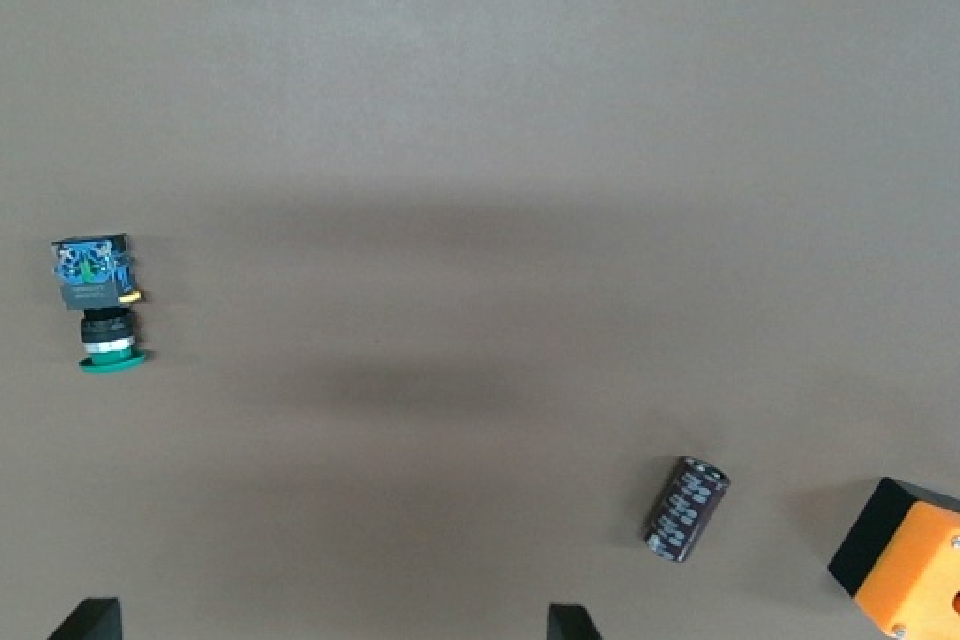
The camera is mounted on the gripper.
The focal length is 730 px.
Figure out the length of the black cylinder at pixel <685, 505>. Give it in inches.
2.6 in

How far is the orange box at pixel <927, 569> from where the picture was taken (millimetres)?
414 mm

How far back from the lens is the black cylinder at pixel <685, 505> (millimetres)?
450 mm

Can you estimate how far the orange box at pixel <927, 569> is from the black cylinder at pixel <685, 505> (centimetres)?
13.4 cm

